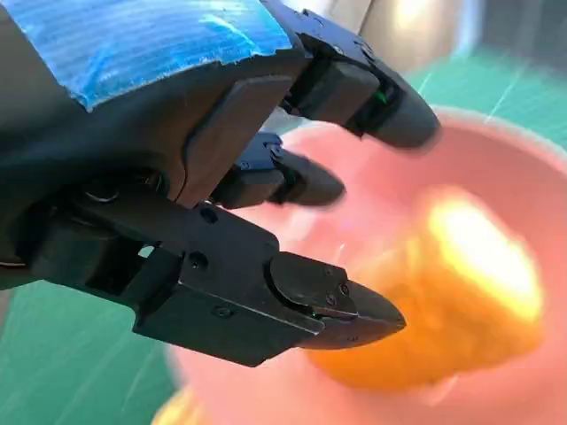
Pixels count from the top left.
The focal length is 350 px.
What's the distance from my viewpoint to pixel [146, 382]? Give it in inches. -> 9.9 inches
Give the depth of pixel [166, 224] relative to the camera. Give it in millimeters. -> 66 millimeters
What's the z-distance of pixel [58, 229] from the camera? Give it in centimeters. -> 5.6 centimeters
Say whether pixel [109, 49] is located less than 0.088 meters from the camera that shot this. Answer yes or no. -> yes
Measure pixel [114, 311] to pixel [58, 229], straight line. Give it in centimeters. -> 28.3 centimeters
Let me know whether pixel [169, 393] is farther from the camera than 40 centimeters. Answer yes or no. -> no
